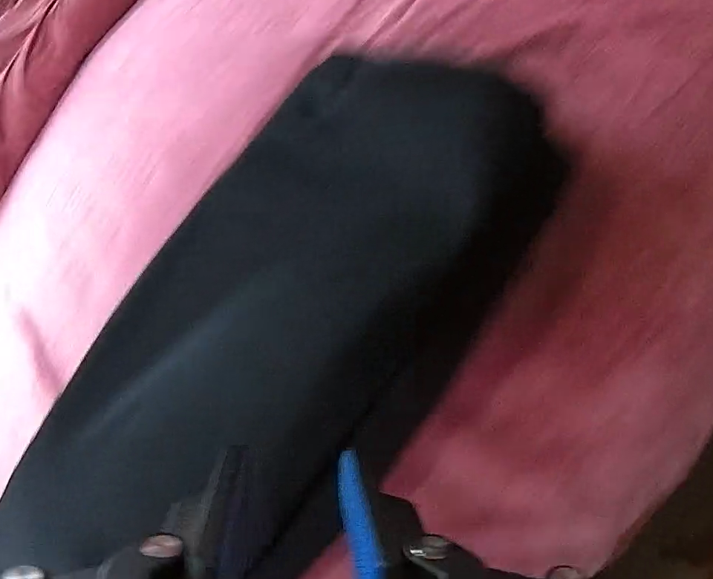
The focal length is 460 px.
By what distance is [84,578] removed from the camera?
59mm

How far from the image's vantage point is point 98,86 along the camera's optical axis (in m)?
0.677

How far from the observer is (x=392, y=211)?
17.5 centimetres

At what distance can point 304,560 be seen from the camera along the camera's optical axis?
16.9 centimetres

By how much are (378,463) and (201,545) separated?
11.0 centimetres

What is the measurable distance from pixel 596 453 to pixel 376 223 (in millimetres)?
118

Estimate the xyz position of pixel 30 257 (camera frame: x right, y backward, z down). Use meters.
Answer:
(-0.459, -0.535, -0.059)

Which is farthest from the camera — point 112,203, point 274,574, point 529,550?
point 112,203

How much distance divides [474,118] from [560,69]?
0.284 ft

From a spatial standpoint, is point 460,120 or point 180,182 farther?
point 180,182

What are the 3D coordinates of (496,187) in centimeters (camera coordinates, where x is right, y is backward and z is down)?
(5.2, -16.3, -3.8)

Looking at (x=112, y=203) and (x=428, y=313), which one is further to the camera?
(x=112, y=203)

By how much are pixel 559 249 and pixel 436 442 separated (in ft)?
0.301

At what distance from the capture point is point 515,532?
0.468 ft

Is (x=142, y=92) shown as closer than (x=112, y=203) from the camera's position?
No

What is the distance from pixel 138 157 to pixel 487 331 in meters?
0.392

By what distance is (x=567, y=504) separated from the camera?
13.7cm

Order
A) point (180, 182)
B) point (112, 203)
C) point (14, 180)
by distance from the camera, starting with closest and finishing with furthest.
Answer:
point (180, 182)
point (112, 203)
point (14, 180)

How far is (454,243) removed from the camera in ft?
0.539

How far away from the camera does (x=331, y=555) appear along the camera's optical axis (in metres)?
0.170

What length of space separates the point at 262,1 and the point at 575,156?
0.389 meters

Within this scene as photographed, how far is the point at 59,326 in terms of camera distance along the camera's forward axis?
15.04 inches

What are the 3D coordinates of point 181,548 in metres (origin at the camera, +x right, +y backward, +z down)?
(-0.030, -0.067, 0.046)
